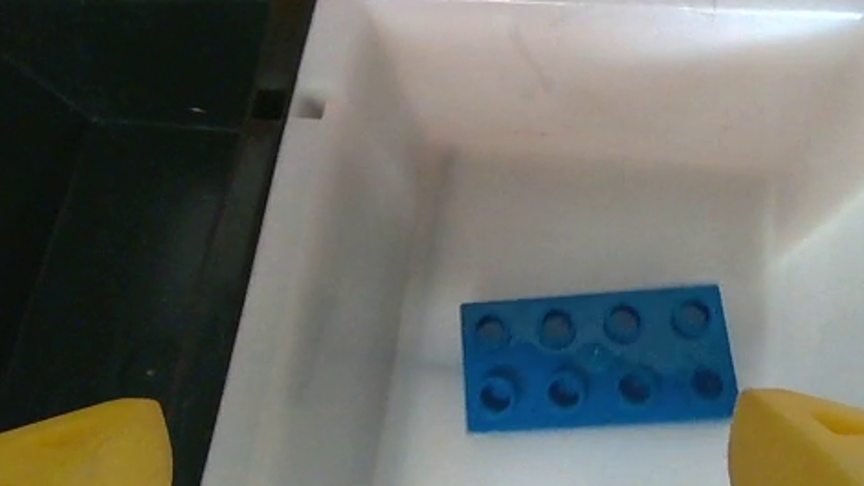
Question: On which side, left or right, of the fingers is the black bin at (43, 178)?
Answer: Left.

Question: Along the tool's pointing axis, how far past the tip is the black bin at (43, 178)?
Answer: Roughly 0.135 m.

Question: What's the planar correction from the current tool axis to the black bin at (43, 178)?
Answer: 0.125 m to the left; 0.033 m down.

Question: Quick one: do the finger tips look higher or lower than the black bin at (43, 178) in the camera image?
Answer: Lower.

